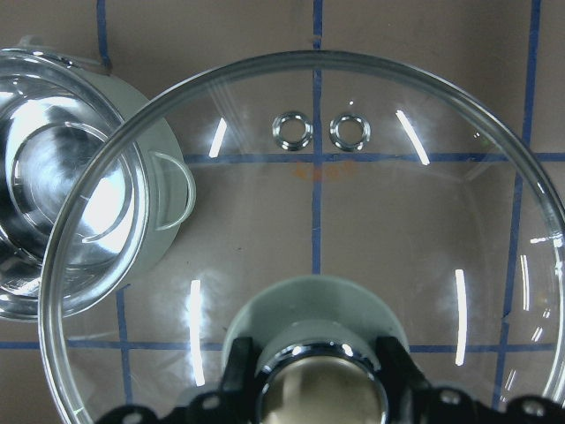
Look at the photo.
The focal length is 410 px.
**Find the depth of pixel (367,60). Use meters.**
0.173 m.

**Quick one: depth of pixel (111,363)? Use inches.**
20.7 in.

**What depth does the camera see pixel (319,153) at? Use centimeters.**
47.1 cm.

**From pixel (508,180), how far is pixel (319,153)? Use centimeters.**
21.9 cm.

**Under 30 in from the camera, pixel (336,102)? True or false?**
True.

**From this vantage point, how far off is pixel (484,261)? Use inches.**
19.1 in.

